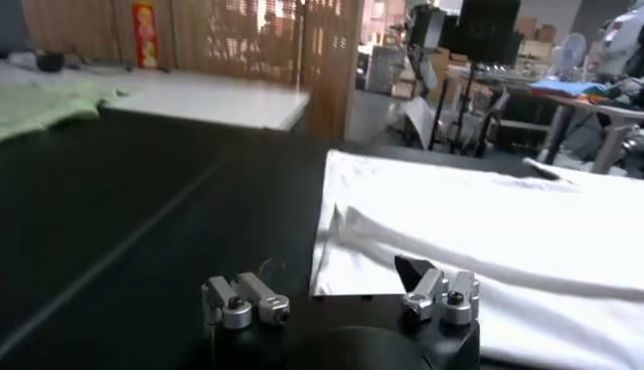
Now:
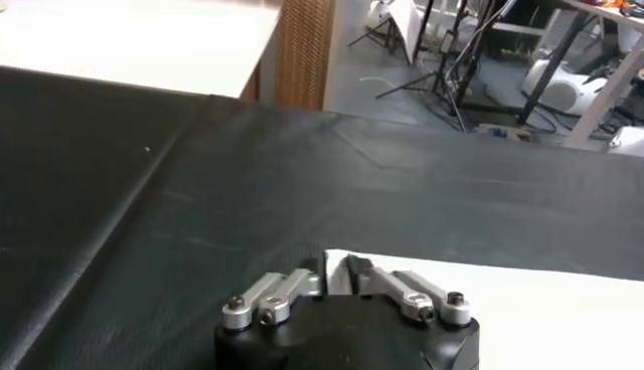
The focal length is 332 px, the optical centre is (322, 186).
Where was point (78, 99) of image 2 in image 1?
[188, 125]
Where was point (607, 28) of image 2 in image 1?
[602, 122]
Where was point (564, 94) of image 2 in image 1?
hidden
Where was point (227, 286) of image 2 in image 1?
[272, 189]
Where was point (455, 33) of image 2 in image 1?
[460, 124]
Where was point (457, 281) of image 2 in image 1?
[398, 196]
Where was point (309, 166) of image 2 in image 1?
[320, 156]
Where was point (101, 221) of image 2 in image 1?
[207, 166]
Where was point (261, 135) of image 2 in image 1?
[293, 144]
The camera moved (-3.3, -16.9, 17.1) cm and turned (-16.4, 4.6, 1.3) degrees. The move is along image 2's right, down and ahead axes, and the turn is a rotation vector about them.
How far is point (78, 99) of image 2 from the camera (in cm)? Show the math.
Match in image 1: (188, 125)
Lens distortion: small
Corrected for the turn = (188, 125) rotated by (16.4, -4.6, -1.3) degrees = (137, 17)
Disparity in y = 17 - 99 = -82 px
Pixels from centre = 17 - 186 = -169 px
Depth = (focal length * move down - pixels from centre * move ahead) / disparity = (332 * (-16.9) - (-169) * 17.1) / (-82) = (-5610.8 - (-2889.9)) / (-82) = -2720.9 / (-82) = 33.2 cm
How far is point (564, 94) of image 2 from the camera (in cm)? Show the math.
Match in image 1: hidden, so can't triangulate
Depth by eye ≈ 236.8 cm
